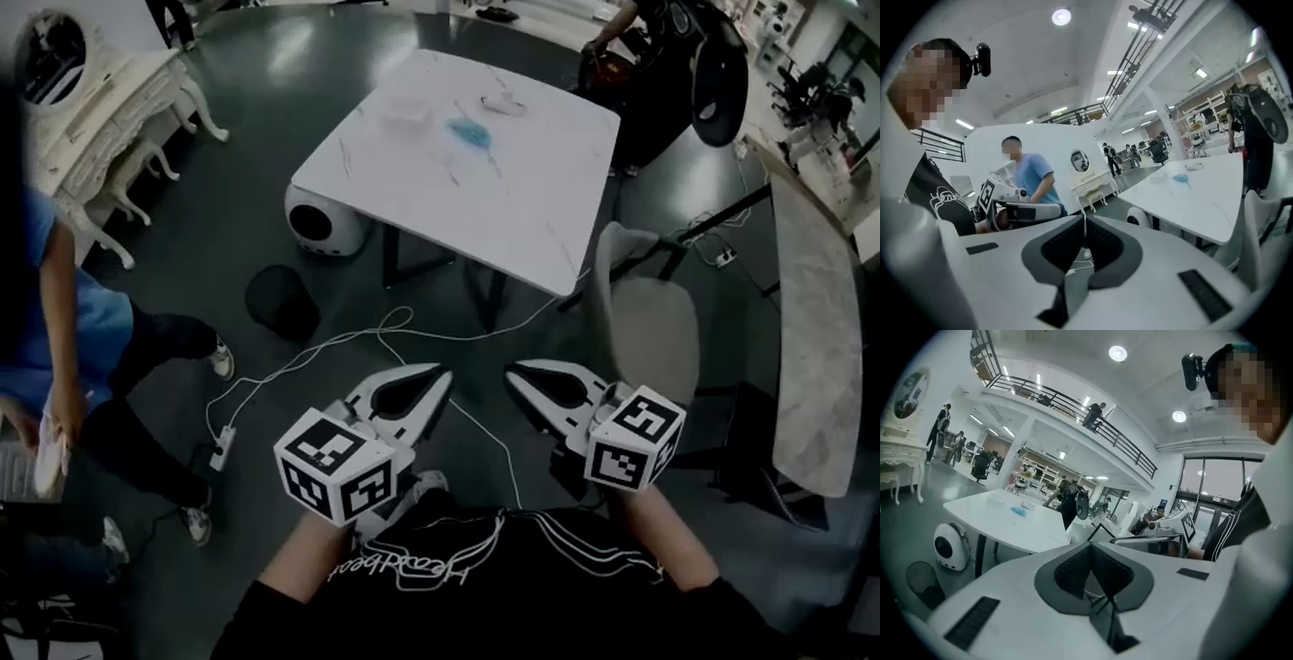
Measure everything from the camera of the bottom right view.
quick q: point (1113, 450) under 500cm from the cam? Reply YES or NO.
YES.
